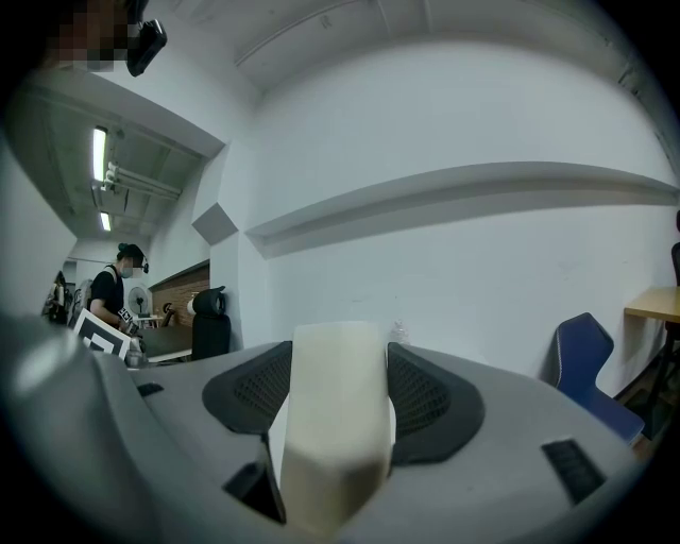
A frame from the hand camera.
<question>Estimate the camera's range to the point at (262, 276). Round it. Say it as you would aloud.</question>
<answer>eighty-five centimetres</answer>
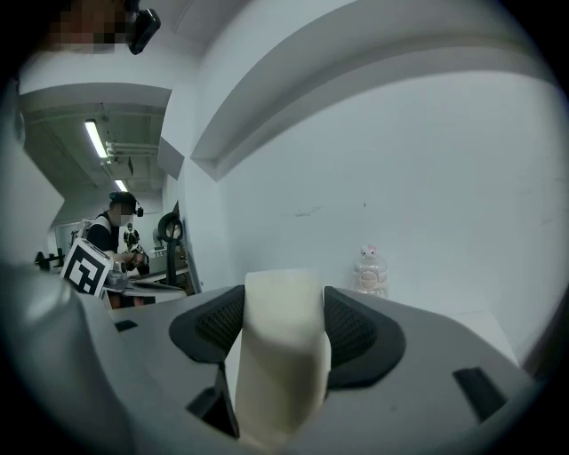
<question>Estimate the camera's range to the point at (332, 162). Round it. Say it as you would aloud.</question>
<answer>twenty-eight centimetres</answer>
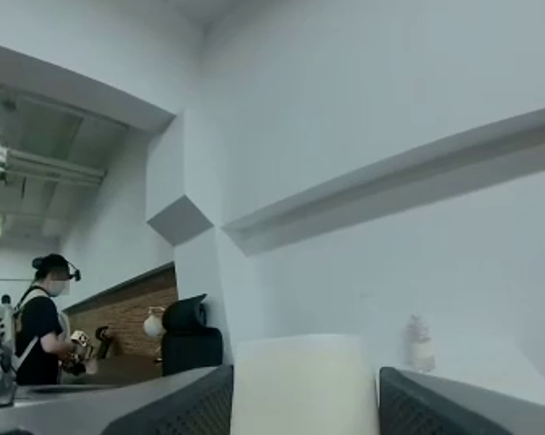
<question>Estimate the camera's range to the point at (406, 81). Round it. Say it as you would aloud.</question>
<answer>sixty-eight centimetres</answer>
